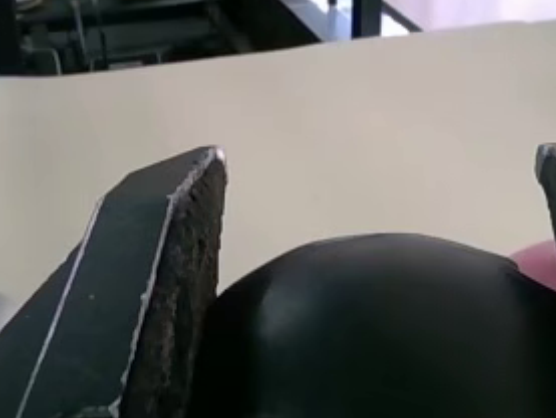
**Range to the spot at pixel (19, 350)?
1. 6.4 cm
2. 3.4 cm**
1

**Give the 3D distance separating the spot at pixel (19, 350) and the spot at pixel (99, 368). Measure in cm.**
0.7 cm

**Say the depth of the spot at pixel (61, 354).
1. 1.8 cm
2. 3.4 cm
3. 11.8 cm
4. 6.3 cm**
4

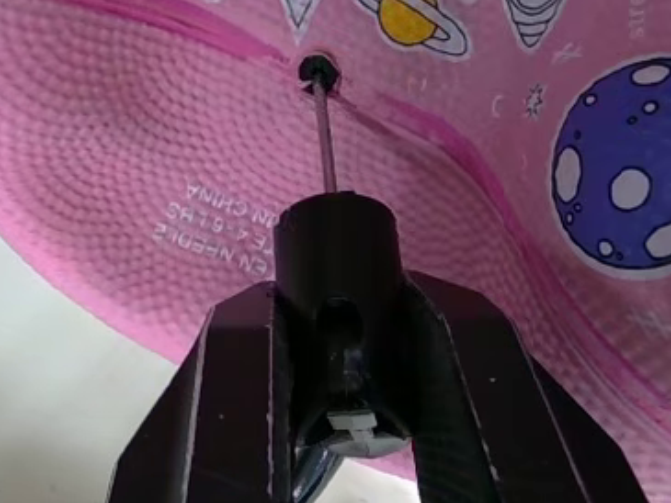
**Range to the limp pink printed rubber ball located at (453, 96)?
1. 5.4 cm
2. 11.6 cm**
2

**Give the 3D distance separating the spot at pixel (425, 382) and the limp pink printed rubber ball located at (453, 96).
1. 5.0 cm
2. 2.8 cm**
1

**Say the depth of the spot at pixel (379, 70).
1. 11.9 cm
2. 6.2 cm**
1

